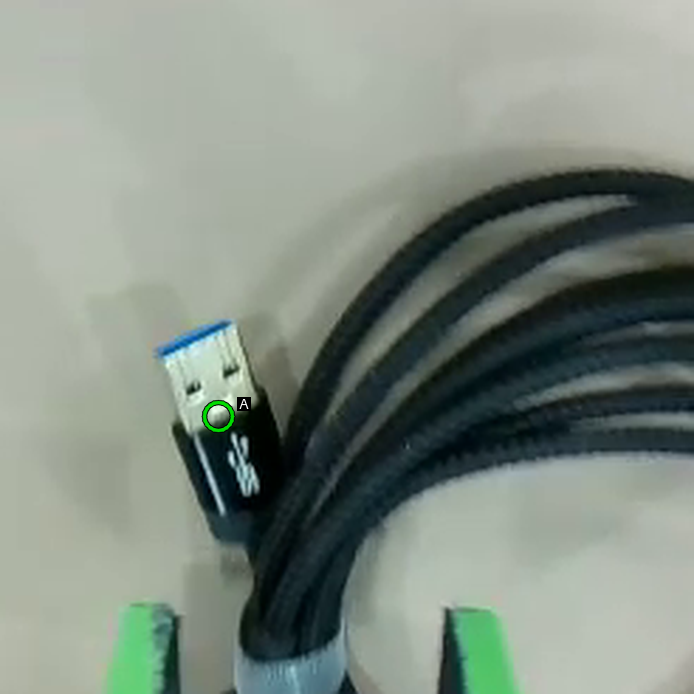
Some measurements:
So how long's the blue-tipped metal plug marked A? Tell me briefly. Roughly 1.2 inches.
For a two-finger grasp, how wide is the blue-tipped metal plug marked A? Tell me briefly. Best guess: 0.6 inches.
